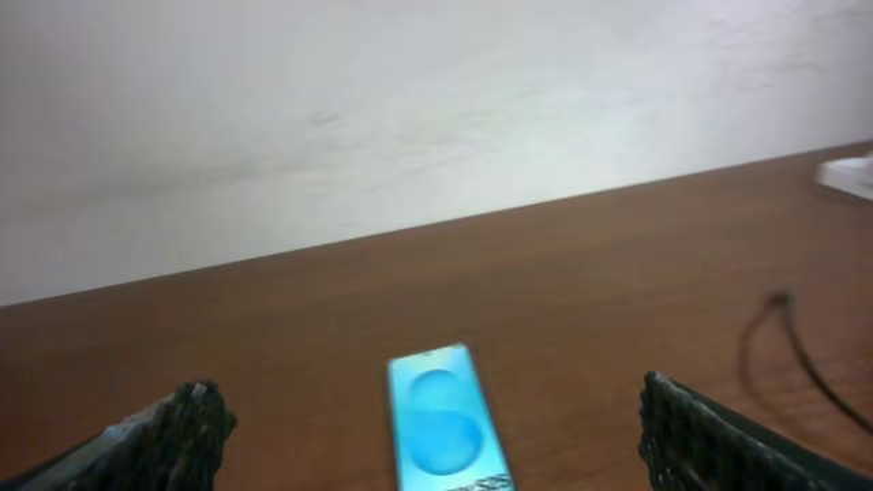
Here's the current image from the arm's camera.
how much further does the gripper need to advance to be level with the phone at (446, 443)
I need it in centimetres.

Approx. 14.0 centimetres

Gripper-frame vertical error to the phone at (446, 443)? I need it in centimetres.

Down: 18.1 centimetres

